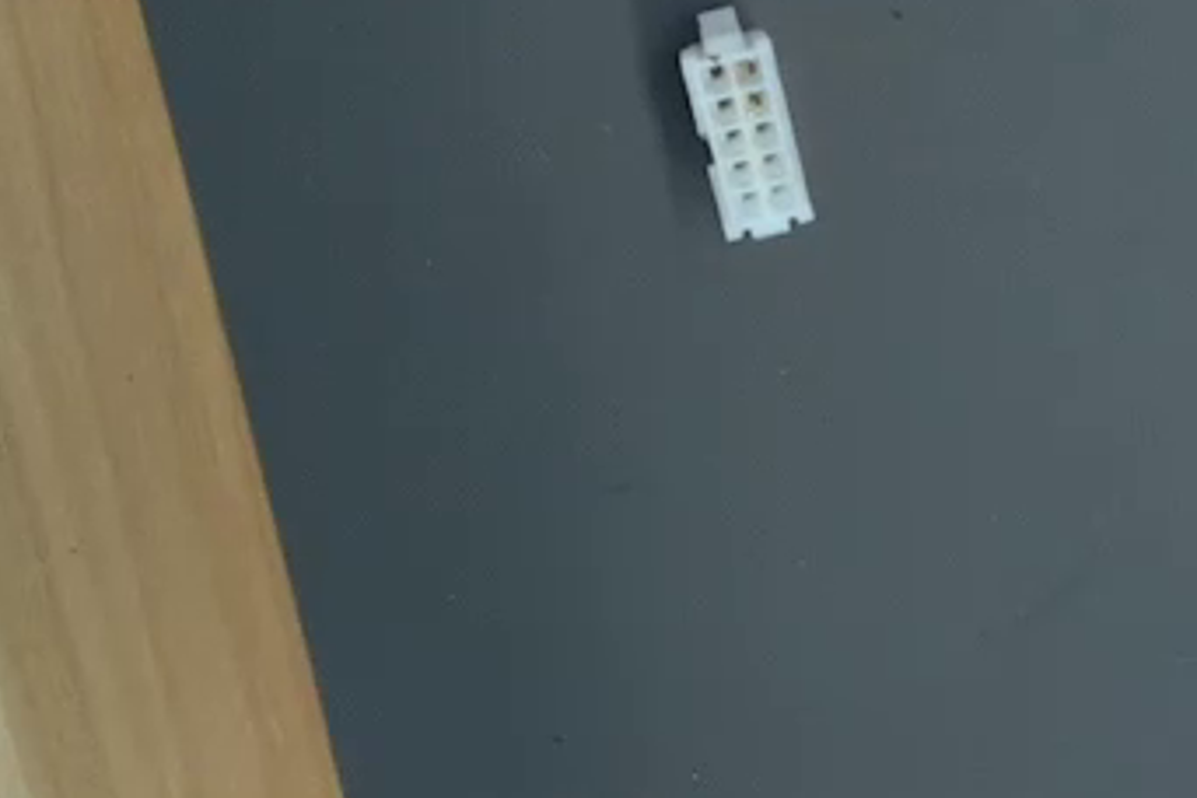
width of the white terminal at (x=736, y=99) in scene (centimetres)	1.1
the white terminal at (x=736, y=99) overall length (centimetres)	3.1
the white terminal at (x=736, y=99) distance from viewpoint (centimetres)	27.3
